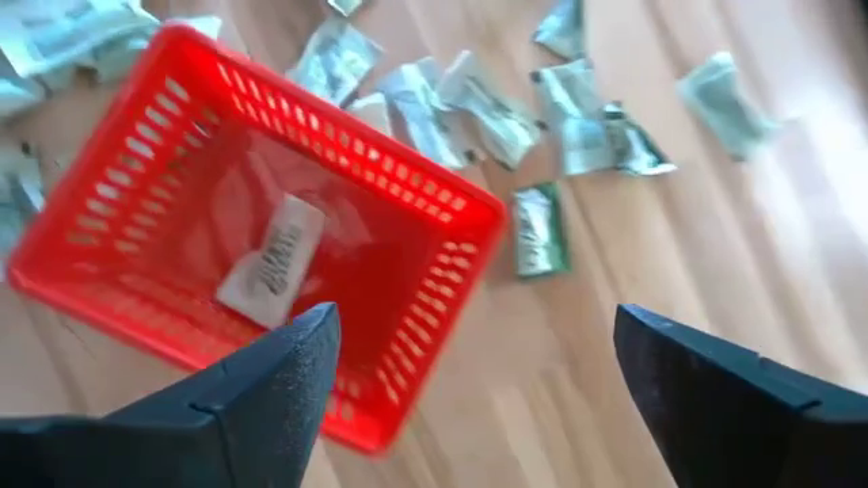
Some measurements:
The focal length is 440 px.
(1) Which side of the gripper jaws is the red perforated plastic basket at pixel (214, 140) on in the image, right or left?
Solution: left
(2) Horizontally in the image, which side of the gripper is the packet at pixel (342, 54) on?
Solution: left
(3) With the red perforated plastic basket at pixel (214, 140) as the fixed target, is the packet moved down or up in the image?
Solution: down
